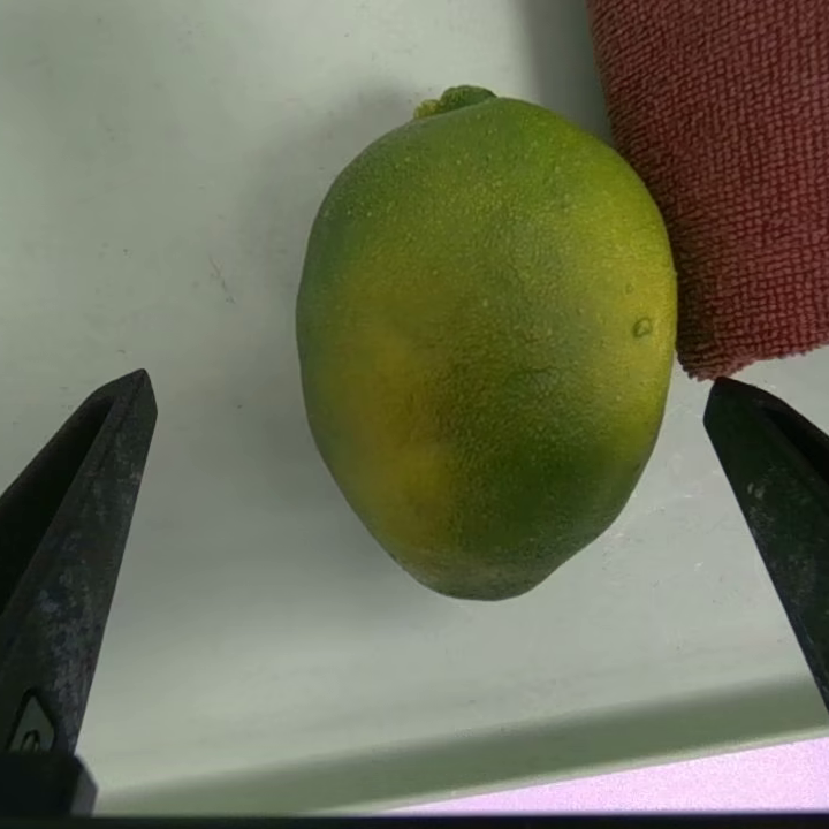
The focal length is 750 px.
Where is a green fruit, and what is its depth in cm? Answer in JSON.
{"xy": [487, 303], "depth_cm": 10.2}
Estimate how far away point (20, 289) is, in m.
0.167
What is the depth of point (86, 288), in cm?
16.7
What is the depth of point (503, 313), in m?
0.102
